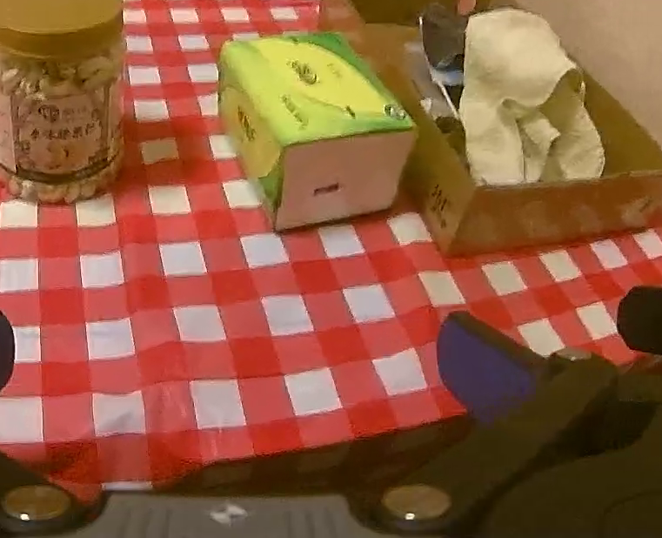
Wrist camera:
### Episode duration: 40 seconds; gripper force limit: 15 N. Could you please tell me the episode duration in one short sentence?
The episode duration is 40 seconds.

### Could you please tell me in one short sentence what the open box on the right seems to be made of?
It seems to be made of cardboard.

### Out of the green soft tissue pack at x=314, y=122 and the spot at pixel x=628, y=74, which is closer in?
green soft tissue pack at x=314, y=122

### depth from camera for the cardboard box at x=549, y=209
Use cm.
44.7

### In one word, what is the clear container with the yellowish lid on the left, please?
Jar

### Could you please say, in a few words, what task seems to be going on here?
Handling items on a table

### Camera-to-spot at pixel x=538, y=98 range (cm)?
47.7

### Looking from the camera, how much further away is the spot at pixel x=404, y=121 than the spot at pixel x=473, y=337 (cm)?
28.4

